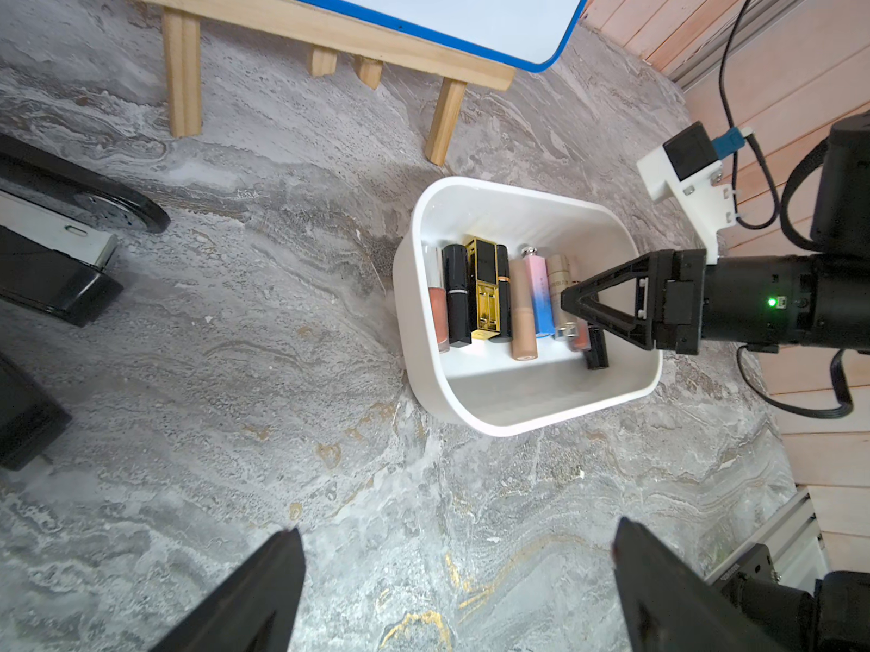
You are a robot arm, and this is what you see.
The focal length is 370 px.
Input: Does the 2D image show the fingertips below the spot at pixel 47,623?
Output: No.
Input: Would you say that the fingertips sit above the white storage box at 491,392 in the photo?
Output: No.
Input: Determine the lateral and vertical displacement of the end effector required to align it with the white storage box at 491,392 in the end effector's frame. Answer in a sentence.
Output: To center the white storage box at 491,392 on the tool axis, the gripper moves 27 millimetres right and 87 millimetres down.
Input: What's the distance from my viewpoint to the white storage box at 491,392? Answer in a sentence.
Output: The white storage box at 491,392 sits 298 millimetres from the camera.
